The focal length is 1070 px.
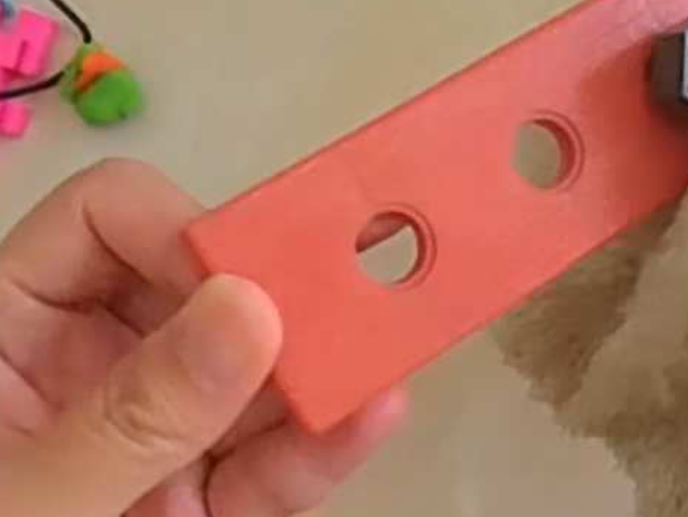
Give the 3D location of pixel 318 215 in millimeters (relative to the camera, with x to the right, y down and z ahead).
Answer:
(-4, -7, 174)

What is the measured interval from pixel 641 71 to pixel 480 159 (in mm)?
35

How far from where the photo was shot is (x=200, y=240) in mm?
171

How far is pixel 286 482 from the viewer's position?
0.636 ft

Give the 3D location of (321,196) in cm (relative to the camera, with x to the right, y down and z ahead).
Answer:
(-0.3, -1.0, 17.4)

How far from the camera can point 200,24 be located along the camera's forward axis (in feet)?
1.549

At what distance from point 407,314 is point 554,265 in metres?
0.027

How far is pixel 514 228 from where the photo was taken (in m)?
0.182

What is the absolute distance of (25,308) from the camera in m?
0.194

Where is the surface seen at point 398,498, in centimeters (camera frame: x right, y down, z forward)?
(2.3, 9.7, 43.9)

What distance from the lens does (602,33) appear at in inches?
7.21

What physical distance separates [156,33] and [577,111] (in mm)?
322

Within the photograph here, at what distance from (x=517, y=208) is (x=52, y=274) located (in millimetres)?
79

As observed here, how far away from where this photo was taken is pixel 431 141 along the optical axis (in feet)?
0.582

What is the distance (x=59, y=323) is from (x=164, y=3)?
30.6 cm

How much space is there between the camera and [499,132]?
7.10 inches

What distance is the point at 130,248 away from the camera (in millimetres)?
188

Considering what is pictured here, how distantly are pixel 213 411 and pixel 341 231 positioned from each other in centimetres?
3.4
